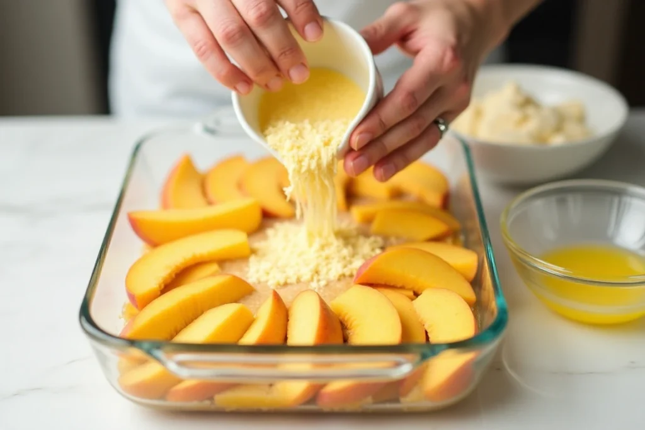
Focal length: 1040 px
the depth at the spot at 369,238?
a. 100 centimetres
b. 70 centimetres
c. 142 centimetres
b. 70 centimetres
Of the glass dish rim @ 234,347 and the white measuring cup, which lies nearer to the camera?
a. the glass dish rim
b. the white measuring cup
a. the glass dish rim
At what distance from the camera does the dish handle @ 286,367 appear?
a. 53 centimetres
b. 90 centimetres
c. 31 centimetres
a. 53 centimetres
Guess how far the spot at 239,176 is from the lens.
a. 78 centimetres
b. 43 centimetres
a. 78 centimetres
Estimate, in the real 3D scene, the distance from the glass dish rim @ 234,347 to the dish handle @ 286,367.
a. 6 centimetres
b. 3 centimetres
b. 3 centimetres
How far is the spot at 239,176 located from the white measuring cup @ 327,56?
a. 16 centimetres
b. 31 centimetres
a. 16 centimetres
Compute the norm of the vector from the spot at 369,238 to the spot at 397,131.
a. 4 centimetres
b. 9 centimetres
c. 20 centimetres
b. 9 centimetres
